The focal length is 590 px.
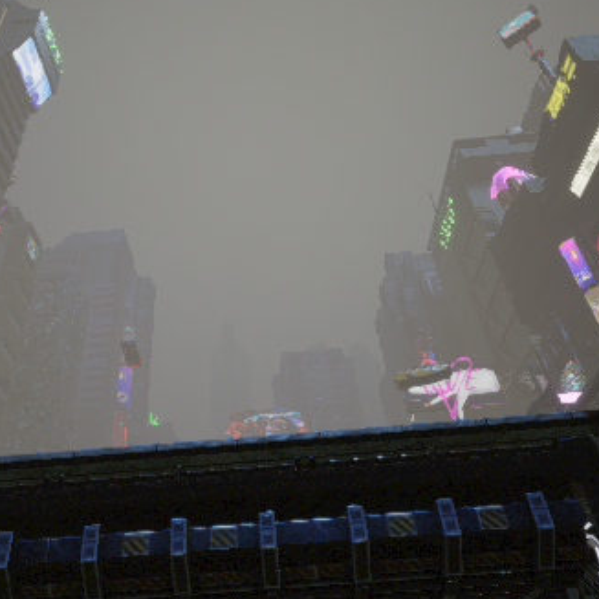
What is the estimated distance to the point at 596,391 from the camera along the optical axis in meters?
34.7

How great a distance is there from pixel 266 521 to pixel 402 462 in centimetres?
228

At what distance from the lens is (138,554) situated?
848cm

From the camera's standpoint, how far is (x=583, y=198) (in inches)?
2091

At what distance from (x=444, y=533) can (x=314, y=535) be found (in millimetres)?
1872

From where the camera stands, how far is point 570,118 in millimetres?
54431

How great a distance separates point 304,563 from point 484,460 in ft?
10.4

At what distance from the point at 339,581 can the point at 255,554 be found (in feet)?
4.36

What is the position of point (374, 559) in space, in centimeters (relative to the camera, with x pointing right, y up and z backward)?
(109, -399, -903)

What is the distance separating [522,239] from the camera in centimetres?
6537

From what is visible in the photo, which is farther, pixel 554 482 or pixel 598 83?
pixel 598 83

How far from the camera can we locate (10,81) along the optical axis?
73.0 meters

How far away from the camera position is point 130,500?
8778 millimetres

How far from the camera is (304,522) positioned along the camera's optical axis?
8840 mm

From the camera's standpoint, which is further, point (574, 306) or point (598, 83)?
point (574, 306)

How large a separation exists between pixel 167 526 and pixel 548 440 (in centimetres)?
632

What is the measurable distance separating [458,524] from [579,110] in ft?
173

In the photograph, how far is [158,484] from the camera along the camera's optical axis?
29.2 ft

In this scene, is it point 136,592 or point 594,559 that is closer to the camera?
point 136,592

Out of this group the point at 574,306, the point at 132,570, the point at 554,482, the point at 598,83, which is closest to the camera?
the point at 132,570

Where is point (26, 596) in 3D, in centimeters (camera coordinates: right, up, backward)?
(-414, -448, -836)

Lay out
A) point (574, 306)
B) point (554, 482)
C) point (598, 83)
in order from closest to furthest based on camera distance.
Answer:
point (554, 482)
point (598, 83)
point (574, 306)

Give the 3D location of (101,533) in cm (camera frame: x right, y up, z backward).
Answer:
(-307, -361, -866)
